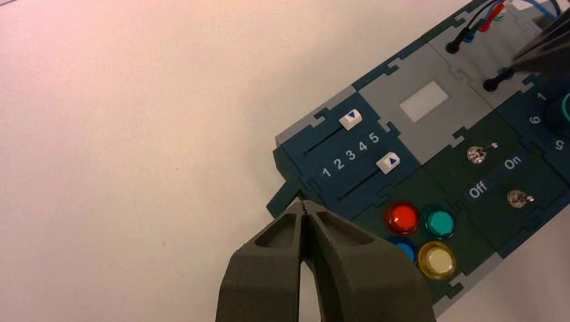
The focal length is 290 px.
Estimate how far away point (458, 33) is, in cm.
31.5
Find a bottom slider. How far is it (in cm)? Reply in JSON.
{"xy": [388, 163], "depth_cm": 26.8}
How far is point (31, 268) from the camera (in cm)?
35.1
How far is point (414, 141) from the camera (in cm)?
28.8
